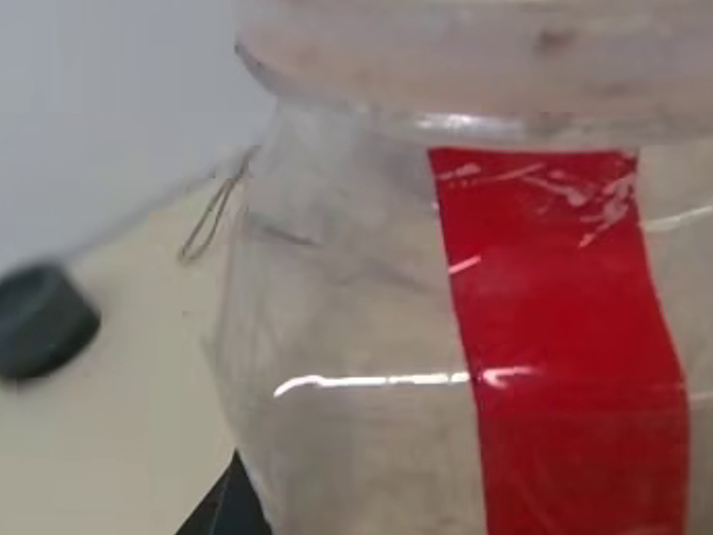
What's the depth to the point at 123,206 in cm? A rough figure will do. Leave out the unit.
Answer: 47
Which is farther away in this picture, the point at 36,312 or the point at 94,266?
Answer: point at 94,266
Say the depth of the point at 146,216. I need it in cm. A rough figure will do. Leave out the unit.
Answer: 48
